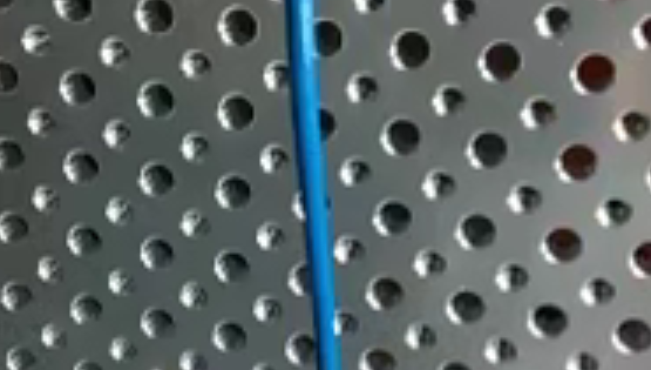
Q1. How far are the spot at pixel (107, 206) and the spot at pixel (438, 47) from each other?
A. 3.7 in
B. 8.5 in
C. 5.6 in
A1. A.

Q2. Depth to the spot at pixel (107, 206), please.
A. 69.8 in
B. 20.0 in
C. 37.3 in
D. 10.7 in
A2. D.

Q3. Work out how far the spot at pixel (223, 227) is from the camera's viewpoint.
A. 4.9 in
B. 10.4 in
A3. B.

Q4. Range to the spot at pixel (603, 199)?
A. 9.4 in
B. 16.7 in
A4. A.

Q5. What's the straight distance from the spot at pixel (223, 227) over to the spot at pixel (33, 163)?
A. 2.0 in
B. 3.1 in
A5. A.

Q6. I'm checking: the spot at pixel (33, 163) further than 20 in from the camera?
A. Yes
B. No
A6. B.

